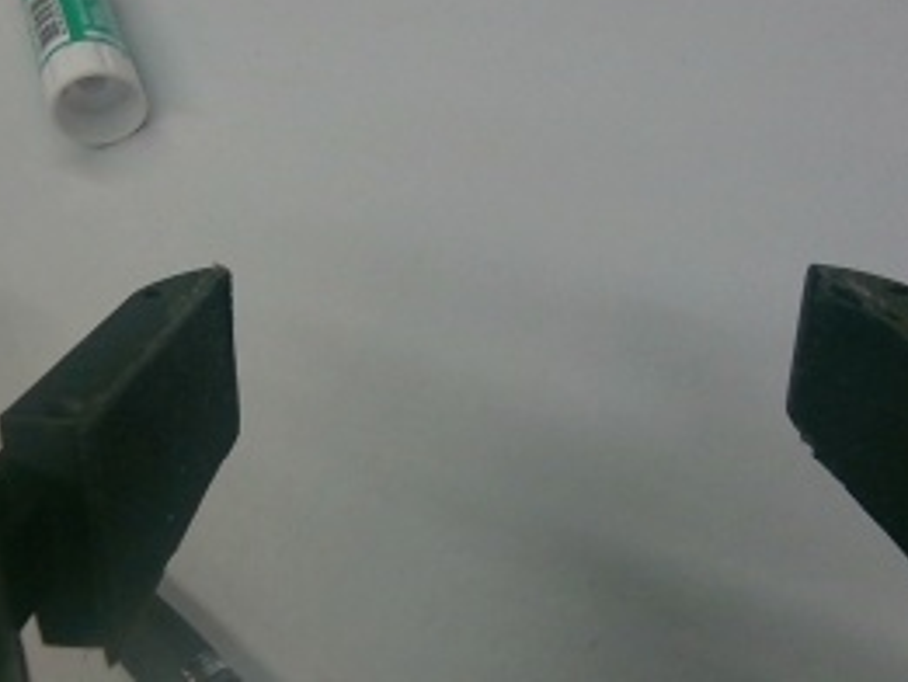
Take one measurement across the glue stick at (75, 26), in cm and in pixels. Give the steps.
Real size ≈ 2.3 cm
Opposite edges: (33, 40), (112, 14)
Apparent size = sqrt((112 - 33)^2 + (40 - 14)^2) = 83 px
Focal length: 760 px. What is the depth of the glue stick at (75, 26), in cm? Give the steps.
Depth = focal length * real size / apparent size = 760 * 2.3 / 83 = 21.1 cm
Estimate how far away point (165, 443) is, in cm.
7.7
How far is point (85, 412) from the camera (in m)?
0.065
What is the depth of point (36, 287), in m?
0.190
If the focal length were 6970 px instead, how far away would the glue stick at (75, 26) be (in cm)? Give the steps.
Depth = focal length * real size / apparent size = 6970 * 2.3 / 83 = 193.1 cm
